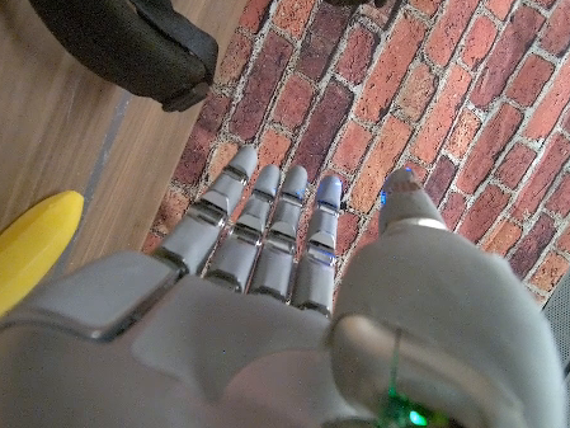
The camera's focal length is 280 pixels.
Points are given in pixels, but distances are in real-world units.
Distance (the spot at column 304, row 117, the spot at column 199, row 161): 0.216 meters
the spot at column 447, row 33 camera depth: 0.540 meters
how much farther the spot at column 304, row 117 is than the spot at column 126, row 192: 0.187 meters
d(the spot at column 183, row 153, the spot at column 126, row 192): 0.195 meters
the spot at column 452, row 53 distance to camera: 0.548 meters
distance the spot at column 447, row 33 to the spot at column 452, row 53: 0.035 meters
